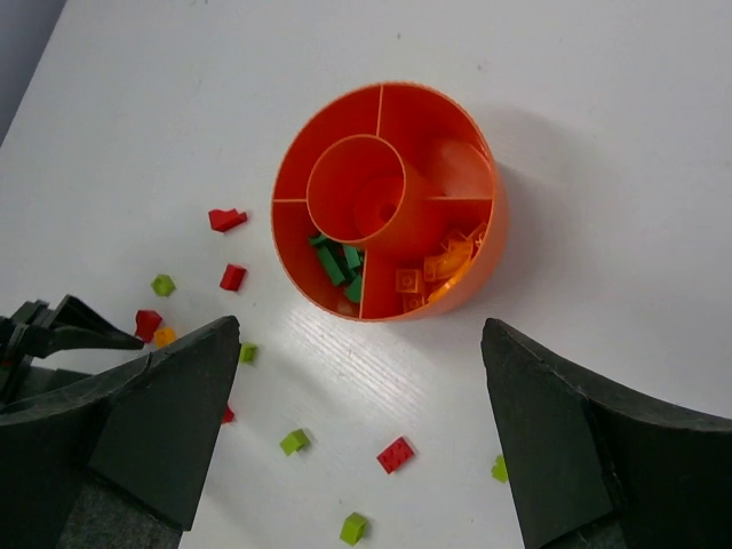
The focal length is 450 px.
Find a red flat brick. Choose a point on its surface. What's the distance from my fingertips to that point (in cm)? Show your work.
Where the fingertips would meet: at (358, 327), depth ≈ 14.9 cm
Red flat brick: at (396, 454), depth ≈ 34.0 cm
Forward = object depth - fingertip depth = 34.0 - 14.9 = 19.1 cm
Right of the fingertips ≈ 2.1 cm
Down from the fingertips ≈ 12.0 cm
Distance = sqrt(forward^2 + right^2 + down^2) = sqrt(19.1^2 + 2.1^2 + 12.0^2) = 22.7 cm
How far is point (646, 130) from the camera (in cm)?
30.2
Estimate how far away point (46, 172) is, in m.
0.570
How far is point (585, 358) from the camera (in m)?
0.303
